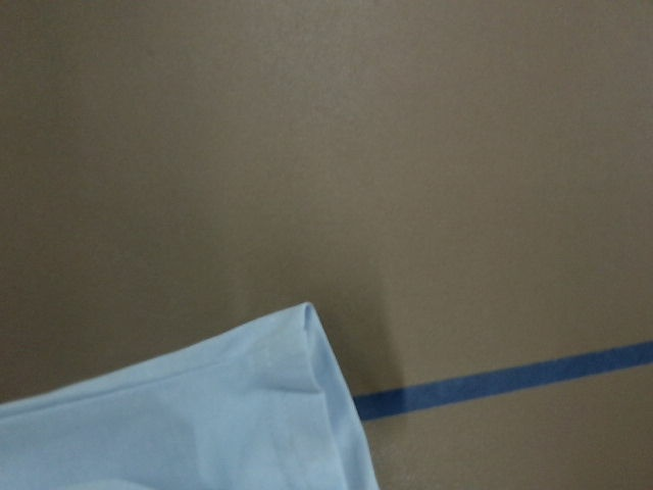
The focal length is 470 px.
I'm wondering how far point [107, 306] is from point [17, 145]. Answer in m. Digits only.
0.062
Is point [286, 378] further away from the camera than point [542, 380]? Return a boolean.
false
i need the depth for point [17, 145]
Answer in m. Digits only.
0.158
Would you say point [282, 264] lies more than 0.3 m from where the camera is? Return a boolean.
false
farther from camera: point [107, 306] or point [495, 348]?
point [495, 348]
What distance separates point [542, 380] from point [286, 378], in m? Digits only.
0.109
Distance from point [495, 348] to point [6, 337], in m? Digits only.
0.178
Give me the range from the camera to point [6, 337]. Answer in m. Digits only.
0.153
